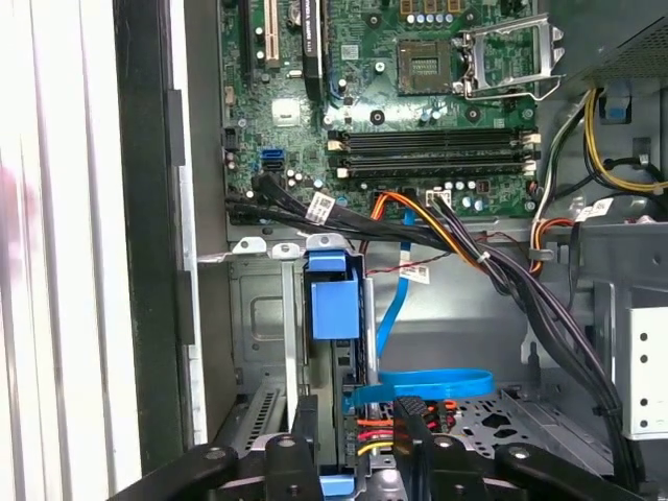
Distance of the surface at (95, 63) relative to the surface at (159, 57), in millimetres?
27
Distance of the surface at (153, 482) relative to the surface at (279, 39), in millimetres?
306
Distance of the surface at (341, 82) relative to the surface at (129, 104), in millimetres?
192
What is the depth value of the surface at (341, 82), in millimetres?
321
camera to the surface at (129, 104) distance pls
(Unit: millimetres)
168
